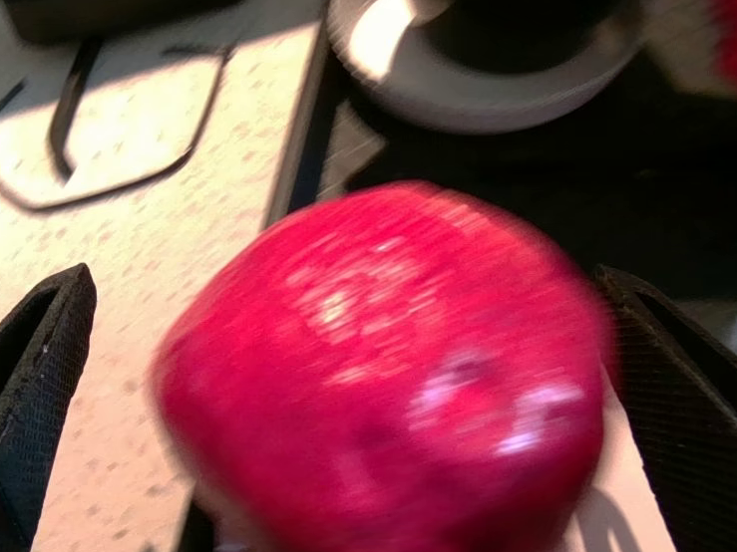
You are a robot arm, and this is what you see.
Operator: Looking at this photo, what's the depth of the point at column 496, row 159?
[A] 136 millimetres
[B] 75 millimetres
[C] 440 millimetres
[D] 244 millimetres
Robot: D
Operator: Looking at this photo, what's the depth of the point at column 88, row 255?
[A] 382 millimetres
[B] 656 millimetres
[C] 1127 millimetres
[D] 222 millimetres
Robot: D
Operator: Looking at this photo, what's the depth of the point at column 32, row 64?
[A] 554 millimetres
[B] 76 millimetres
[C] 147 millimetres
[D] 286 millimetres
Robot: D
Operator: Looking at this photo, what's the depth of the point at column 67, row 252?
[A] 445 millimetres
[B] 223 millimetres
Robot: B
